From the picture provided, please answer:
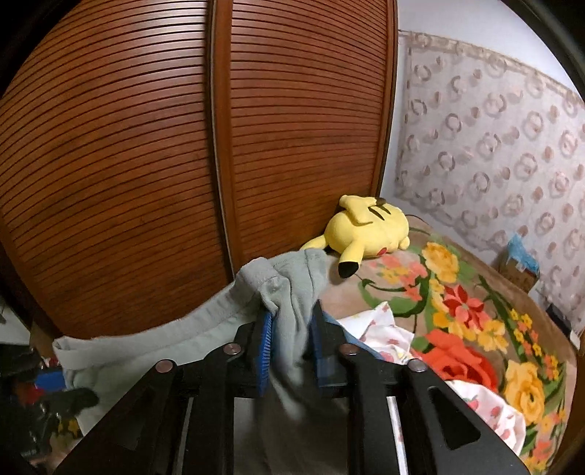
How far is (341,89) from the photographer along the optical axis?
59.3 cm

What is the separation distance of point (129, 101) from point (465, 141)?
1.839 m

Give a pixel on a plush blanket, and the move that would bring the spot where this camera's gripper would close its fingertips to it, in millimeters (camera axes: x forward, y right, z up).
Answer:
(475, 314), offset (491, 695, -206)

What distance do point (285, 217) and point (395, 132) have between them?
1.476 meters

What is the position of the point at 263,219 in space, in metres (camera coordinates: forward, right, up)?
(0.694, -0.081, 0.093)

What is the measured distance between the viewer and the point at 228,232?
2.085 ft

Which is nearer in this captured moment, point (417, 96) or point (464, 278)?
point (464, 278)

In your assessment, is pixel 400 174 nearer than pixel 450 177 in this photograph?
No

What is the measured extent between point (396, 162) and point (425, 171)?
0.293 meters

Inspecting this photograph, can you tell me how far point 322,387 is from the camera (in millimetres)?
68

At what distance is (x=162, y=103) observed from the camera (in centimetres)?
37.7

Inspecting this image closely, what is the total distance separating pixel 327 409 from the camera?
94 millimetres

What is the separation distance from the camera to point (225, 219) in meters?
0.607

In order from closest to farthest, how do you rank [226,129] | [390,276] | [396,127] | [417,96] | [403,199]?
[226,129] → [390,276] → [417,96] → [396,127] → [403,199]

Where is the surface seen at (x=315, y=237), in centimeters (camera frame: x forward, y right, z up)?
(89.5, 9.9, 4.9)

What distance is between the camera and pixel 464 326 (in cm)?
58.5

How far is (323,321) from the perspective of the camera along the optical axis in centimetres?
9.9

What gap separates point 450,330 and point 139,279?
0.983 m

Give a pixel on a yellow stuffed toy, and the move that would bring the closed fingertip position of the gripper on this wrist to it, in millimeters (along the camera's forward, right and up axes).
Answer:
[369,228], offset (629, 274, 110)
